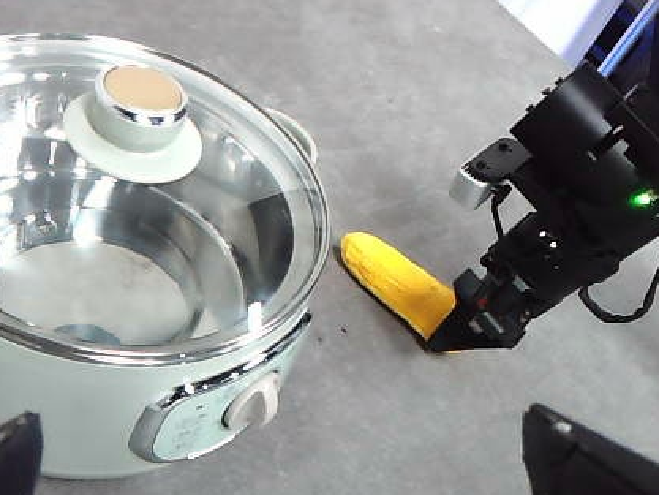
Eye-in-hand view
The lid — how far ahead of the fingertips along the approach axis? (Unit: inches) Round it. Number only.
14
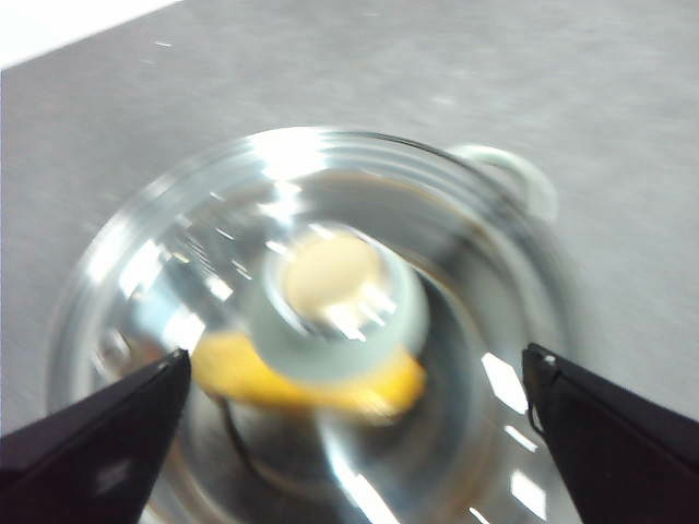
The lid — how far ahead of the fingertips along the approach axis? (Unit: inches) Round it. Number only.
2
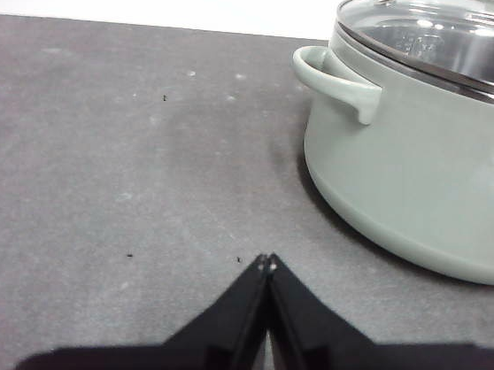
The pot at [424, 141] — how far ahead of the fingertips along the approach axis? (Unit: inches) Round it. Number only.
4
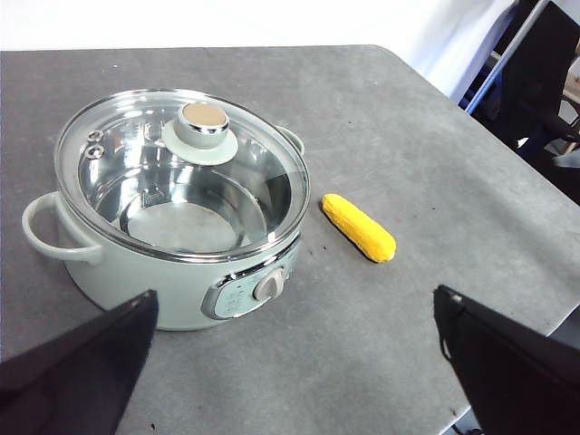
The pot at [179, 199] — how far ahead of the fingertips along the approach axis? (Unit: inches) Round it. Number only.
15
